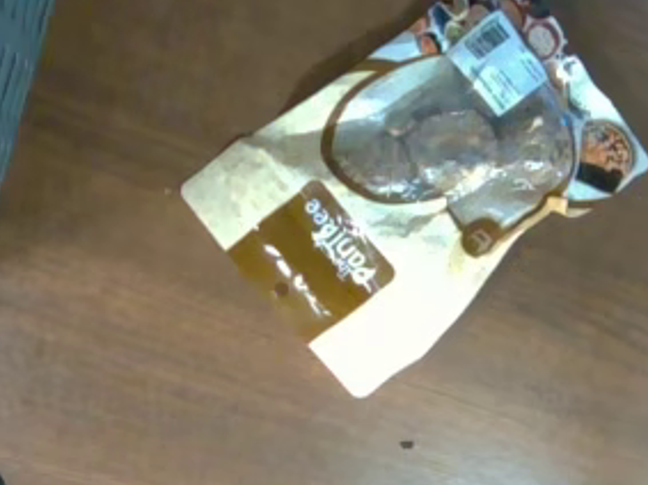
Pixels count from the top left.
From one end to the other, the snack packet is roughly 22cm.
Width-wise, the snack packet comes in at 14cm.
Judging by eye, the snack packet is 41cm from the camera.
